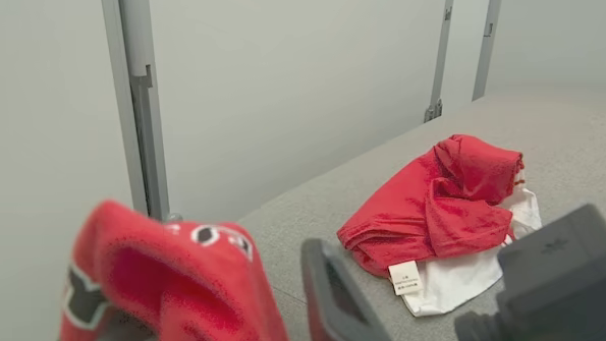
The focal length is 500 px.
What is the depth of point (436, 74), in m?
1.533
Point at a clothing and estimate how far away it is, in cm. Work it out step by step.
Pixel: (430, 216)
Edges: (363, 267), (521, 157)
Span in the image = √((521 − 363)² + (267 − 157)²) = 193 px
Real span ≈ 17.8 cm
Depth = focal length × real span / span in the image = 500 × 17.8 / 193 = 46.1 cm
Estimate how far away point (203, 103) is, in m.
0.847
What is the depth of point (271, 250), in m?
0.560
